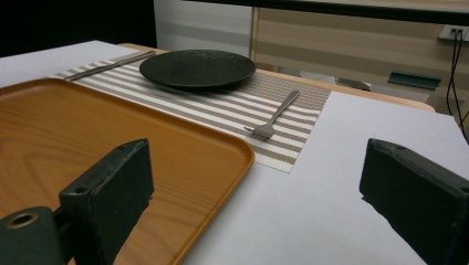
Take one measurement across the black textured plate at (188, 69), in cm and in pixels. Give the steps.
Physical size ≈ 20.0 cm
Edge pixels: (139, 69), (254, 69)
Apparent size = 254 - 139 = 115 px
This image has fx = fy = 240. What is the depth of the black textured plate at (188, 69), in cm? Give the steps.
Depth = focal length · physical size / apparent size = 240 · 20.0 / 115 = 41.7 cm
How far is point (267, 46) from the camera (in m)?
1.486
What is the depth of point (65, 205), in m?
0.058
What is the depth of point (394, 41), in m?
1.179
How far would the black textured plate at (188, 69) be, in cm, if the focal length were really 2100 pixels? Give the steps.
Depth = focal length · physical size / apparent size = 2100 · 20.0 / 115 = 365.2 cm
